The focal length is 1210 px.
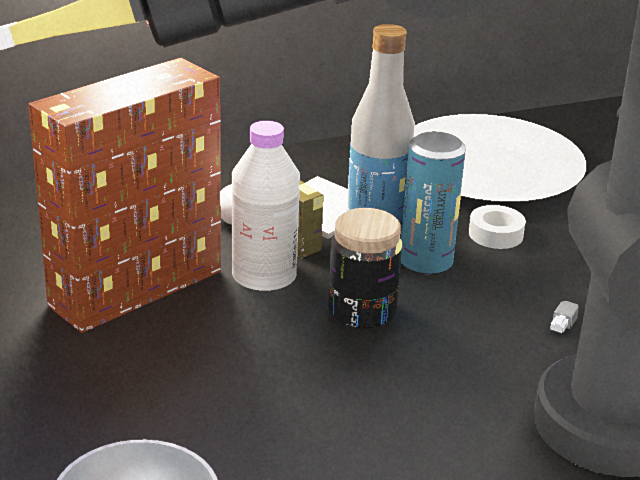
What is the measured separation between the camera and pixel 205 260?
3.754 ft

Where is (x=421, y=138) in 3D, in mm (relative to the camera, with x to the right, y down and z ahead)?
(95, -95, 1130)

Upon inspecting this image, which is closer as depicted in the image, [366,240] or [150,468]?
[150,468]

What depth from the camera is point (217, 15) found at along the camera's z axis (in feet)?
2.464

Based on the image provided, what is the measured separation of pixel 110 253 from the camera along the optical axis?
1.056 metres

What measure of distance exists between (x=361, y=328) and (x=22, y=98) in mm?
464

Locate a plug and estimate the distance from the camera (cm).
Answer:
(564, 316), 110.1 cm

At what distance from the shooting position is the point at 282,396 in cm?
100.6

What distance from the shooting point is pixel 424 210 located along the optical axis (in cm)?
113.5

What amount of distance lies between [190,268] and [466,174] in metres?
0.373

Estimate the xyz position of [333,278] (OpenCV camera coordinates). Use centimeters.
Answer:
(1.2, 3.5, 108.1)

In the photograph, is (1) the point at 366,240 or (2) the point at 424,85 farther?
(2) the point at 424,85

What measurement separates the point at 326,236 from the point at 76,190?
0.311 metres

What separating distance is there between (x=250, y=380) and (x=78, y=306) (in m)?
0.168

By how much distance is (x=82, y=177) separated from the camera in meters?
0.999

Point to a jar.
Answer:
(365, 268)

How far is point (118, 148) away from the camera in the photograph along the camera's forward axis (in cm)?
101.4

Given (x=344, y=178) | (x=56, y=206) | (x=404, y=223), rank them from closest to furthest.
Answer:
(x=56, y=206)
(x=404, y=223)
(x=344, y=178)

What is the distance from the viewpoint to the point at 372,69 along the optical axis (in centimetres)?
111.3
